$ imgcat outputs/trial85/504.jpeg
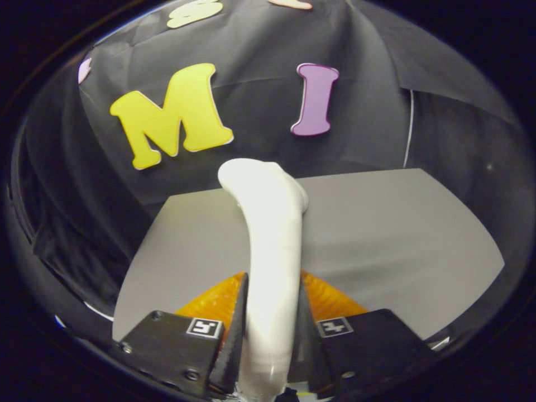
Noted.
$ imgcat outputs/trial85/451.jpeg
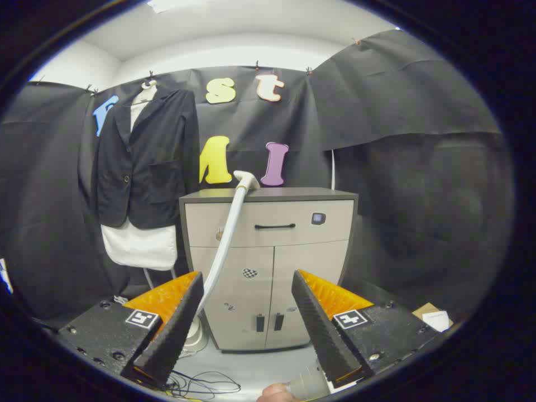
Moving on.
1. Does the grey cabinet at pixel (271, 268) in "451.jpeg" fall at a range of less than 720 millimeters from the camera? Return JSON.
{"estimate": true}
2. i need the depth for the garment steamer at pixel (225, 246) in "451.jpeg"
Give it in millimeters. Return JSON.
{"estimate_mm": 376}
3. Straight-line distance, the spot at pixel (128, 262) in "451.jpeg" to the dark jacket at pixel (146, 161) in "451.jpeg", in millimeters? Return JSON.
{"estimate_mm": 421}
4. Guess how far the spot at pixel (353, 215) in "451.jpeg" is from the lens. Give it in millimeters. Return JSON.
{"estimate_mm": 539}
